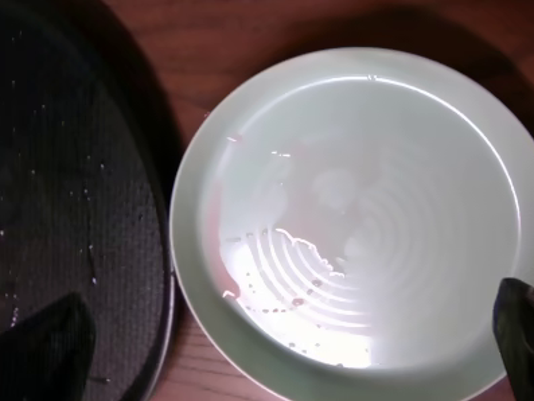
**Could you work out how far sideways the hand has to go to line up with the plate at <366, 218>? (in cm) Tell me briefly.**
4.4 centimeters right or so.

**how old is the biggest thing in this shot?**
can't tell from a photo

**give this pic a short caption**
a shiny pale dish after use

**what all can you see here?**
a pale round plate with some liquid residue, a black dish with a ridged surface, a reddish-brown wood surface and black gripper fingers at the edges.

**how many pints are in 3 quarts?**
6 pints

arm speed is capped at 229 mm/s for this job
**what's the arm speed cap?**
229 mm/s

